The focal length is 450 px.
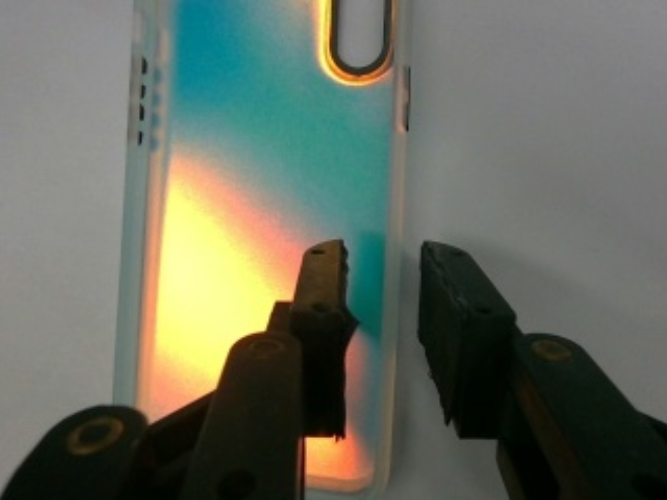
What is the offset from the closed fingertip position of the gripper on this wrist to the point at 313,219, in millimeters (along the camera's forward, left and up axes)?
(9, 17, 14)

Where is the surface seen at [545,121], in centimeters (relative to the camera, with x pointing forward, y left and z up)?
(11.1, -5.3, 3.2)

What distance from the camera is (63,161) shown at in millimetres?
135

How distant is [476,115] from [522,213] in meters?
0.027

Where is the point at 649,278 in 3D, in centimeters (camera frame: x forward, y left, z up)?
(10.6, -7.6, -0.7)

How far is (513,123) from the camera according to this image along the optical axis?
11.2cm

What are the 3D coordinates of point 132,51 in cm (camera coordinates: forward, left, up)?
(13.1, 5.8, 5.7)

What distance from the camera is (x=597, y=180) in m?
0.108

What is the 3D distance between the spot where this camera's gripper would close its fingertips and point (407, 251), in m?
0.011

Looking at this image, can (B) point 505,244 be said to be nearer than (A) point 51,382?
Yes

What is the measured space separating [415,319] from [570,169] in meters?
0.053

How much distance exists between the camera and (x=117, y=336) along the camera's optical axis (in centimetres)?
13.2

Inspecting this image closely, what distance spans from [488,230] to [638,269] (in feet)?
0.119

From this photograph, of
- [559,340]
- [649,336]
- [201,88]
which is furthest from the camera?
[201,88]

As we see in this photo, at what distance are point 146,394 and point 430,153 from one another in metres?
0.103

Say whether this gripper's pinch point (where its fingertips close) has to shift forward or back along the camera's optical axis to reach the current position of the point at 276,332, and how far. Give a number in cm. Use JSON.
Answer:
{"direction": "back", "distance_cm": 3.6}

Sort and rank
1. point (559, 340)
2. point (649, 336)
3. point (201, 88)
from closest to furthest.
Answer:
point (559, 340)
point (649, 336)
point (201, 88)

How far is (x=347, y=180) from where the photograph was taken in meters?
0.120

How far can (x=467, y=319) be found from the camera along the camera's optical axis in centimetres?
7.1

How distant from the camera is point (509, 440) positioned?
0.071m

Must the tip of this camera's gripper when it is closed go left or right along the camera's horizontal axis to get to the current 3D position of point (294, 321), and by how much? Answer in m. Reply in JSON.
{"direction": "left", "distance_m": 0.018}

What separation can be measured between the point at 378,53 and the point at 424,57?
12 mm

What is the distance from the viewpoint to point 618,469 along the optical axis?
47mm

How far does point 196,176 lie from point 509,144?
84 mm

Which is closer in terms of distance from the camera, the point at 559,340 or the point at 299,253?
the point at 559,340

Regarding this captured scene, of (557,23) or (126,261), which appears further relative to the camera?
(126,261)

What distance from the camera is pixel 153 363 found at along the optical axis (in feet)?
0.425
